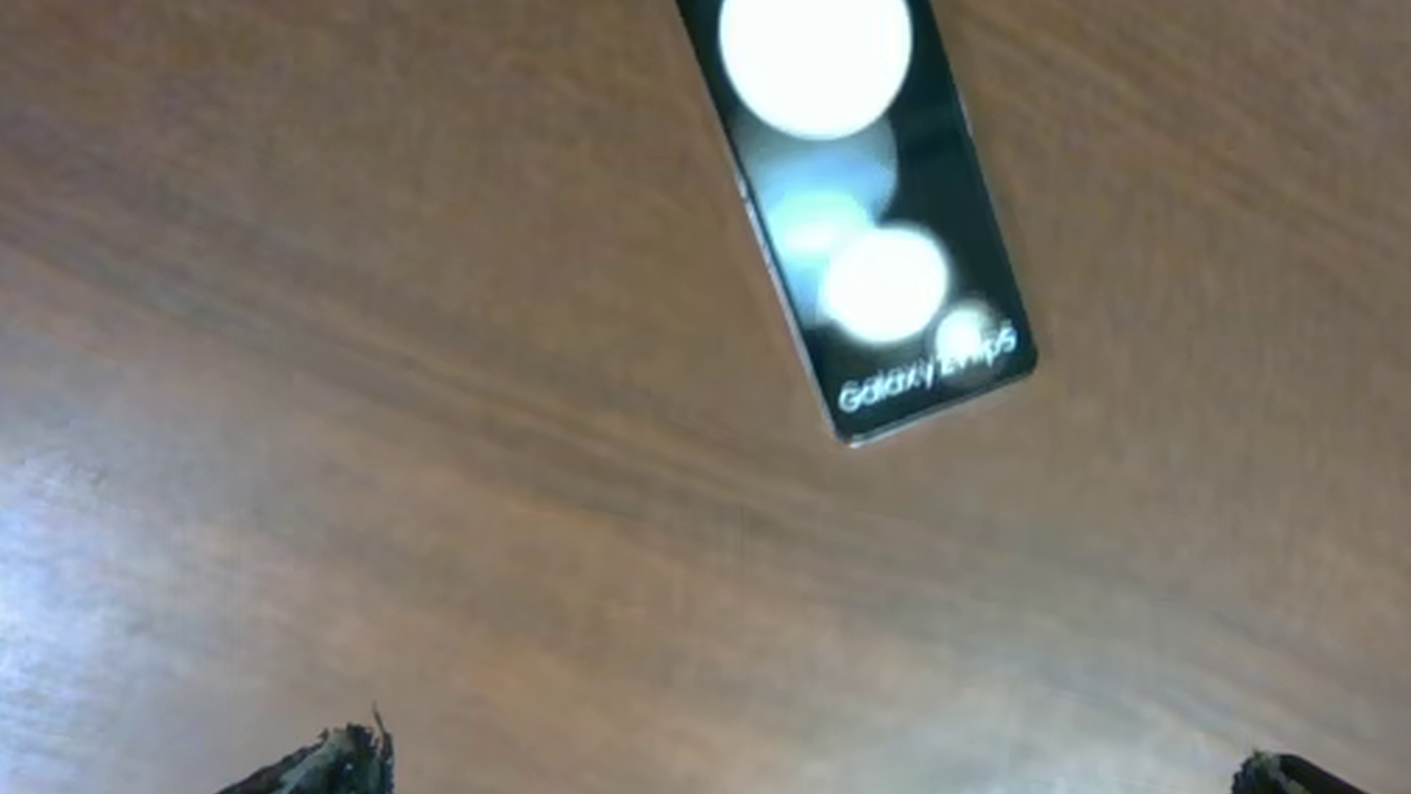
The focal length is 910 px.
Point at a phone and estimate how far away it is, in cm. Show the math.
Pixel: (820, 54)
Opposite edges: (751, 212), (970, 138)
Apparent size = √((970 − 751)² + (212 − 138)²) = 231 px
Real size ≈ 7.3 cm
Distance = focal length × real size / apparent size = 910 × 7.3 / 231 = 28.8 cm
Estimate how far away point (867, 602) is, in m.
0.312
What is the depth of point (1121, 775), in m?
0.336
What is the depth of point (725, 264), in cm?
28.7
